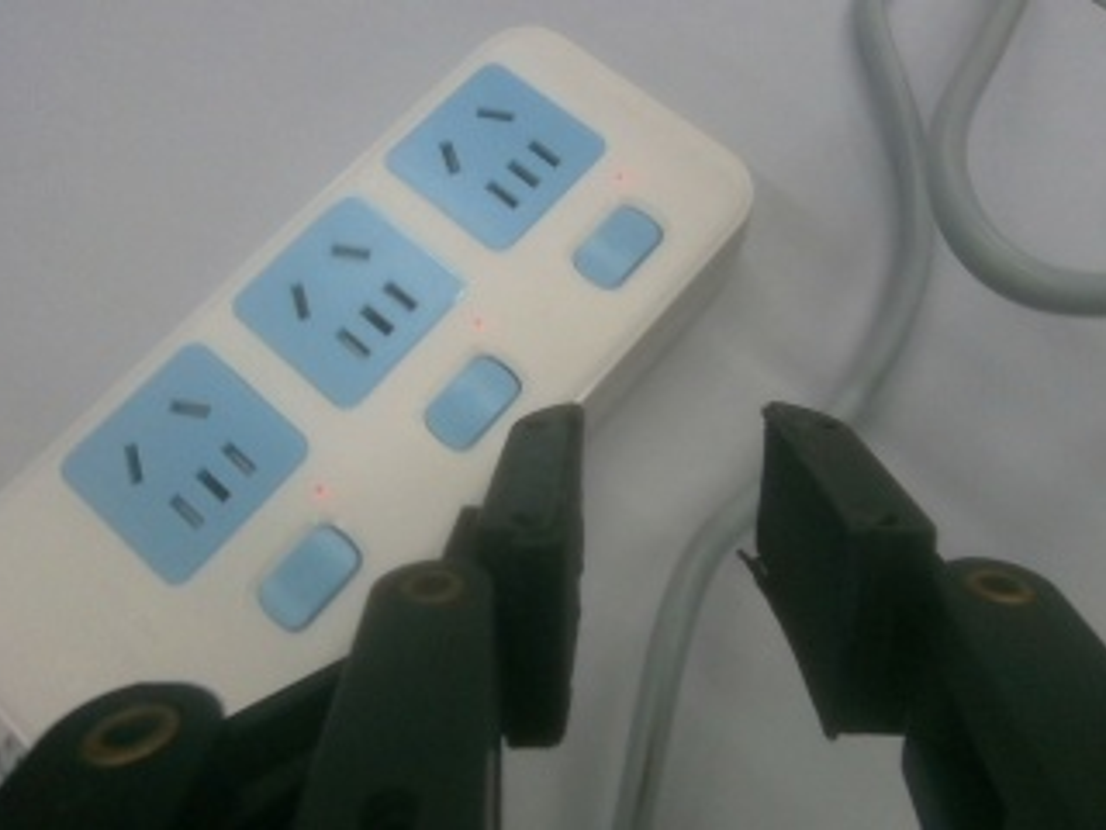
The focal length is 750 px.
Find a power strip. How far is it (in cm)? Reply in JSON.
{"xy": [468, 292], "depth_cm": 14.5}
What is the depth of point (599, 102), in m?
0.157
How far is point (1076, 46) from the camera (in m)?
0.198
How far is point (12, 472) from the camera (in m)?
0.164
